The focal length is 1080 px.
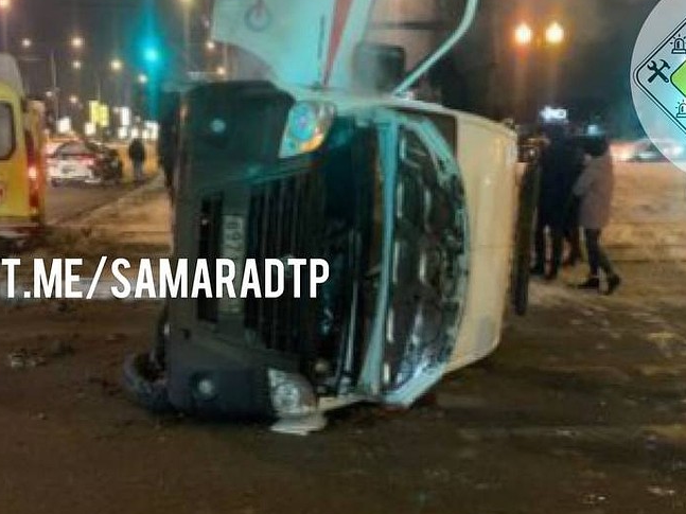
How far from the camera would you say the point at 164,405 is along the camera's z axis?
5880mm

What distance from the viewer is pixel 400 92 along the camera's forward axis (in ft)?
25.3

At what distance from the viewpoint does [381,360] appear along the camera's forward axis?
18.1 ft

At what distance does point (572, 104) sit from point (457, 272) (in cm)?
1560

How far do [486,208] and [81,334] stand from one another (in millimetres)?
3642

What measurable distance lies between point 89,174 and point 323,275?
2649 centimetres

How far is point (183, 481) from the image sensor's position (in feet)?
16.0

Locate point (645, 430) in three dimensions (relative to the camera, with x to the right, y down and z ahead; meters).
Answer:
(1.62, 0.94, 5.86)

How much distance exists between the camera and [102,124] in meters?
58.9

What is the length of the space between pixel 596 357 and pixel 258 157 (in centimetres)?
357

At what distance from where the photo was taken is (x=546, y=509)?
4.61m

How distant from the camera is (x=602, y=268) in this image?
1066 centimetres

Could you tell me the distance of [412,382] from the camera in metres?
5.82

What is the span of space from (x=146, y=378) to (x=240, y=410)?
3.18 feet

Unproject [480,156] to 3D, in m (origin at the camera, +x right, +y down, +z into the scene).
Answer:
(0.78, -0.57, 6.20)

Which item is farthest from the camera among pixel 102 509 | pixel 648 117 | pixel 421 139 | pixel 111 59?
pixel 111 59

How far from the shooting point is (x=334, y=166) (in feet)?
17.7

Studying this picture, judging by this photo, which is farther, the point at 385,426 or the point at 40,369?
the point at 40,369

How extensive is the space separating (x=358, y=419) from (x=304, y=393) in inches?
23.8

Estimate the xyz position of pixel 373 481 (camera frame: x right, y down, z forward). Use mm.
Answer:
(140, 1028, 4917)

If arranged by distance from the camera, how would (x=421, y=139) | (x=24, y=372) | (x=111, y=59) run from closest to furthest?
1. (x=421, y=139)
2. (x=24, y=372)
3. (x=111, y=59)

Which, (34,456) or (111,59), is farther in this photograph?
(111,59)

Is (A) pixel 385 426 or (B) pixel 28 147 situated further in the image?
(B) pixel 28 147
